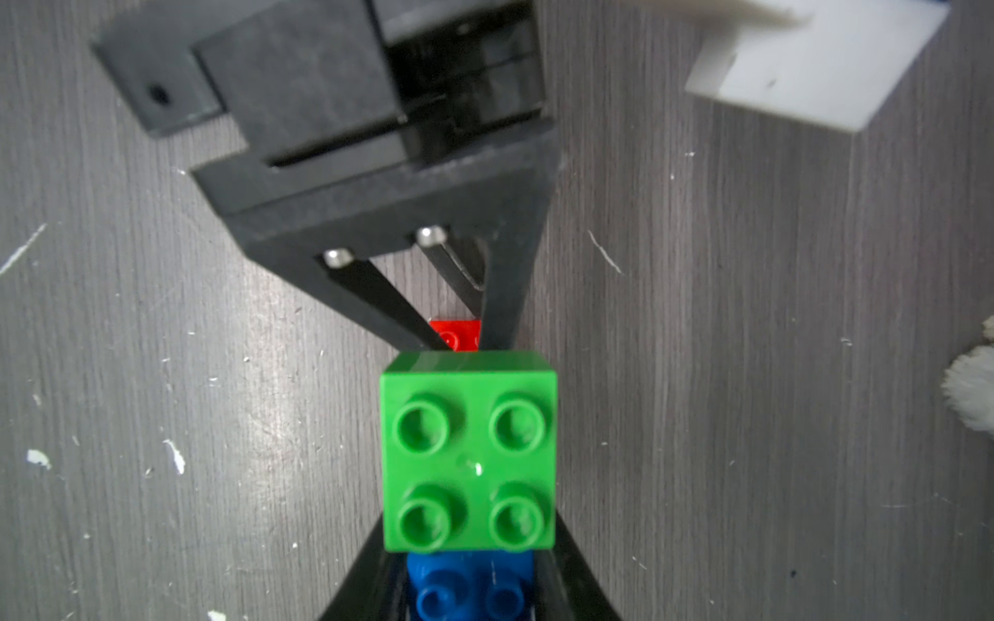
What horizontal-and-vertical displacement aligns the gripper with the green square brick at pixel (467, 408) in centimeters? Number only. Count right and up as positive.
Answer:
[-0.3, 4.5]
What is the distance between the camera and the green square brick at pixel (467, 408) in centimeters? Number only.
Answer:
6.3
